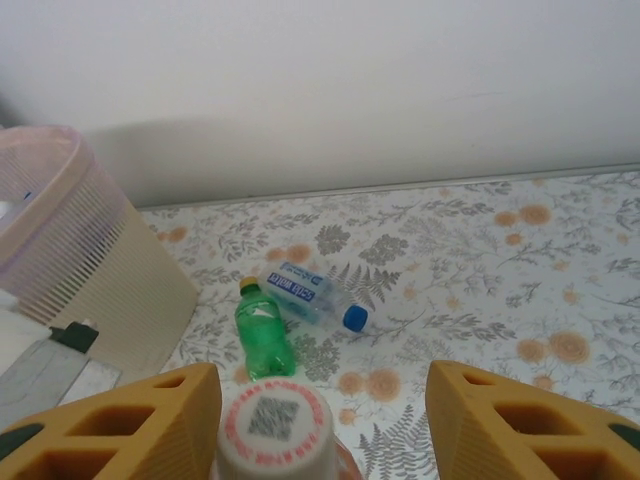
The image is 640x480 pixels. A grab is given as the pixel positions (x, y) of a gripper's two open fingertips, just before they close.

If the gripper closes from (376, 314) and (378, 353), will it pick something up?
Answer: No

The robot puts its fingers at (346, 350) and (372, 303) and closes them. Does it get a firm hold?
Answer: Yes

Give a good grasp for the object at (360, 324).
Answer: [[333, 343], [379, 306]]

